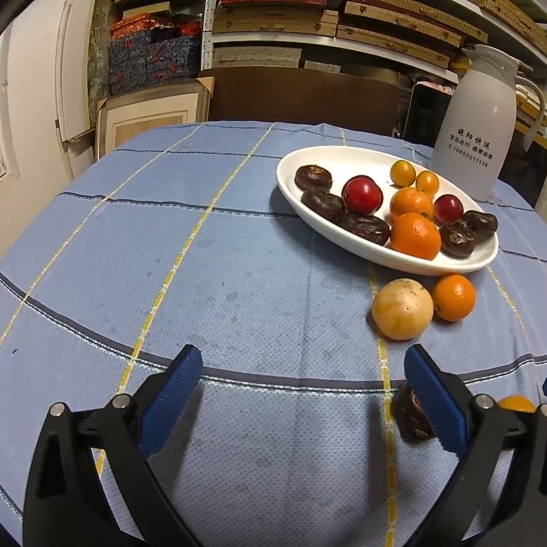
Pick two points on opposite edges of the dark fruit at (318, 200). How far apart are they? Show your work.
True size: about 3.8 cm
Edges: (304, 192), (342, 213)
Size in pixels = sqrt((342 - 304)^2 + (213 - 192)^2) = 43 px
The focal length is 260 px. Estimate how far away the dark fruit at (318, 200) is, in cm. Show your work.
Distance = focal length * true size / size in pixels = 260 * 3.8 / 43 = 23.0 cm
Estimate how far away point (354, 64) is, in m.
0.875
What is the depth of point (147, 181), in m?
0.287
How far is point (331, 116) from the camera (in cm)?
98.4
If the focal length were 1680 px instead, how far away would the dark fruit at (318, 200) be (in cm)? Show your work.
Distance = focal length * true size / size in pixels = 1680 * 3.8 / 43 = 148.5 cm
